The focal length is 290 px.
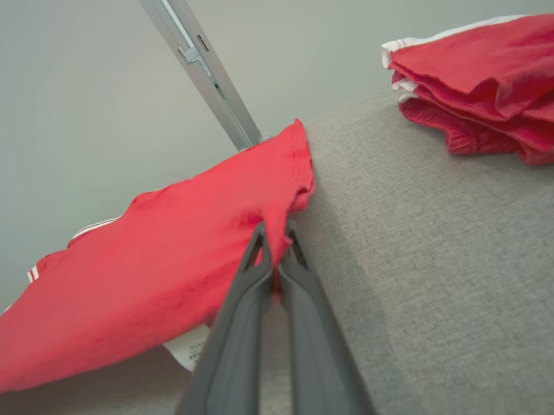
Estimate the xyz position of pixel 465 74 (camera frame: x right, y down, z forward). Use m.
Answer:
(0.124, -0.088, 0.187)

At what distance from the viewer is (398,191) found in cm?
20.3

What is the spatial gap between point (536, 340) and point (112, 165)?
739 millimetres

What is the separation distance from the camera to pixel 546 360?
0.11 metres

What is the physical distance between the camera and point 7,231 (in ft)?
2.34

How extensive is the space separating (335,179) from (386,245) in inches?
3.23

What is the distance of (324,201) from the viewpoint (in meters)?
0.23

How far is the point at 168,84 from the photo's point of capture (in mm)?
561

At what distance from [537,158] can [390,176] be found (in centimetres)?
8.3

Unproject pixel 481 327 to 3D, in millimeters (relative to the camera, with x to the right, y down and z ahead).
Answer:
(92, 54, 128)

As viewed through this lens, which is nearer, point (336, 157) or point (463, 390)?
point (463, 390)

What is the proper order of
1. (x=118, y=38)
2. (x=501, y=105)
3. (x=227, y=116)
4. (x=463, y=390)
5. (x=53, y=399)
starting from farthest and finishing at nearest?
(x=227, y=116) → (x=118, y=38) → (x=53, y=399) → (x=501, y=105) → (x=463, y=390)

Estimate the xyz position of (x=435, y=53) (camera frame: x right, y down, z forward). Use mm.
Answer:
(128, -125, 229)

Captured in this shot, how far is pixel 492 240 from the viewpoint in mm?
152

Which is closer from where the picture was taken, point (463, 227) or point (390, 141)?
point (463, 227)

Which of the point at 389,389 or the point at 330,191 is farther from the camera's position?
the point at 330,191

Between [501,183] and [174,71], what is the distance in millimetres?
567

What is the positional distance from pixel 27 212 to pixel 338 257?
2.776 feet

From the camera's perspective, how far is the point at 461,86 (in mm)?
167

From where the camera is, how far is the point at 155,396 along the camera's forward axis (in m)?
0.17

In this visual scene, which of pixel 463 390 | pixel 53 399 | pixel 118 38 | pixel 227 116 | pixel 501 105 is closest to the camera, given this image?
pixel 463 390

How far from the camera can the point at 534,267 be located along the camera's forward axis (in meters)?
0.14

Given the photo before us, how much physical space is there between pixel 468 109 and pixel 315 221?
0.12 metres
